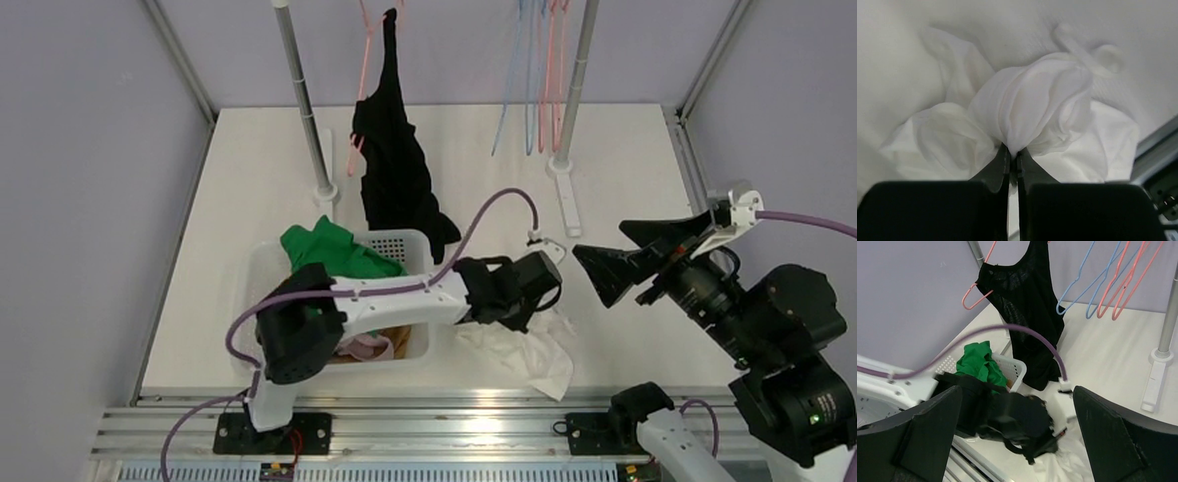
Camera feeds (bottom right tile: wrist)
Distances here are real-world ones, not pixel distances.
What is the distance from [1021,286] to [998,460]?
484mm

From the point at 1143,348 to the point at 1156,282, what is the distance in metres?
0.216

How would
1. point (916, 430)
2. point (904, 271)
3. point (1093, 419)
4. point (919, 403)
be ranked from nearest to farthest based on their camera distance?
1. point (916, 430)
2. point (1093, 419)
3. point (919, 403)
4. point (904, 271)

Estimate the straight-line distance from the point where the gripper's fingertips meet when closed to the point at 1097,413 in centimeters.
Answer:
6.2

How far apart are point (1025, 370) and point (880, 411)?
1.241ft

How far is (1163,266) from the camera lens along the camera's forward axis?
1.903 feet

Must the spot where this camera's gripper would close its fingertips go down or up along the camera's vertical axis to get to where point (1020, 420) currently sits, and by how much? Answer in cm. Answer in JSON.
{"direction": "down", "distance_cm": 5.3}

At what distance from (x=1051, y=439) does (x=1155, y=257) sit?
61.1 centimetres

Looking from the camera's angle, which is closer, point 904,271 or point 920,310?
point 904,271

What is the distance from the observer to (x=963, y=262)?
0.929 m

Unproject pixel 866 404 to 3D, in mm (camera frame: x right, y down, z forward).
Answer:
(-344, 93, 437)

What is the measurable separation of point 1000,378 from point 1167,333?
0.450m

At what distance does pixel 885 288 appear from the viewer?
28.31 inches

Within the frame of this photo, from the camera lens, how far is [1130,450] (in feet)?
0.242

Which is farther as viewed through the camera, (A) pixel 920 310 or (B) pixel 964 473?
(A) pixel 920 310

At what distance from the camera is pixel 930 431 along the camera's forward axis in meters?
0.096

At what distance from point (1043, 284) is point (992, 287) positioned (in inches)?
7.06

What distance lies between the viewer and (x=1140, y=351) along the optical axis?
606 mm

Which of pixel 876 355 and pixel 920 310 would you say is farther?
pixel 920 310

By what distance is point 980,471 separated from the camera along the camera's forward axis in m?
0.526

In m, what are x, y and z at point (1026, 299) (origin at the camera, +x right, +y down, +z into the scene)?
(0.020, -0.190, 0.576)

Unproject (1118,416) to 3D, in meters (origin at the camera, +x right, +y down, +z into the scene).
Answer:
(0.044, 0.023, 0.086)

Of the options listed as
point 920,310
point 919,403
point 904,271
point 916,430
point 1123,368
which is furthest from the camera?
point 920,310

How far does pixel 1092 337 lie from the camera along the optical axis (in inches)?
27.61

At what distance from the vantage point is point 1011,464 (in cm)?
51.1

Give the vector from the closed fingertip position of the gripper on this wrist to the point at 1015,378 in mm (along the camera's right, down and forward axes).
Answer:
(-12, 28, 490)

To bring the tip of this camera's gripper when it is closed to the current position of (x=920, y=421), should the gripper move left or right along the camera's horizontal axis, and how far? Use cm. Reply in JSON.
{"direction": "left", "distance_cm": 4.2}
